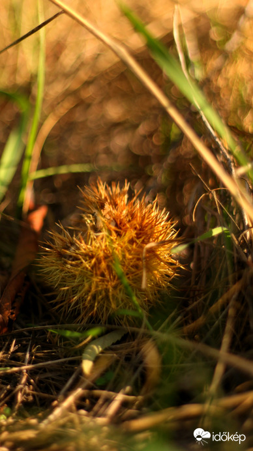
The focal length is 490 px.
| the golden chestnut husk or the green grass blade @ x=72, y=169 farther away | green grass blade |
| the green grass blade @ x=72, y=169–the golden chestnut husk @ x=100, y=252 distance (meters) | 0.099 |
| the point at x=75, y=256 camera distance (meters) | 0.208 |
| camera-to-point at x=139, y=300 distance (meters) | 0.210 |
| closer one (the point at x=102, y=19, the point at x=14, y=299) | point at x=14, y=299 |
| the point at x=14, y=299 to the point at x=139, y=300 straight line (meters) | 0.064 |
